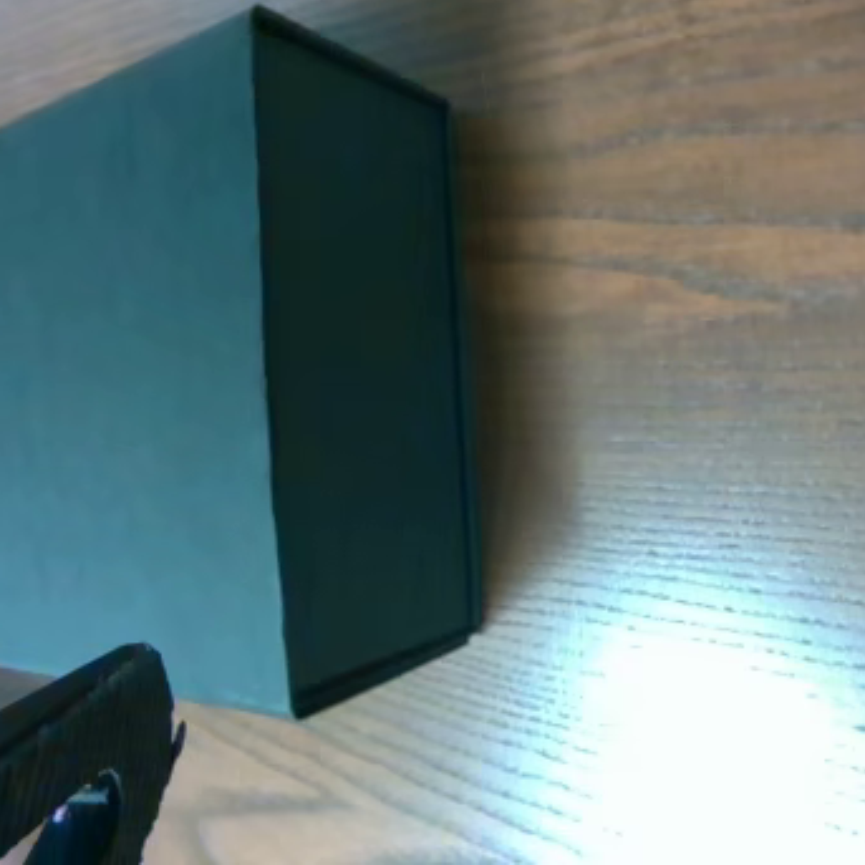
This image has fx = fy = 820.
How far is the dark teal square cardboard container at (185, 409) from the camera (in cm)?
22.3
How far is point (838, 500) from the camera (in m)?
0.214
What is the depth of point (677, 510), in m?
0.238
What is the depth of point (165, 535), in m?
0.223
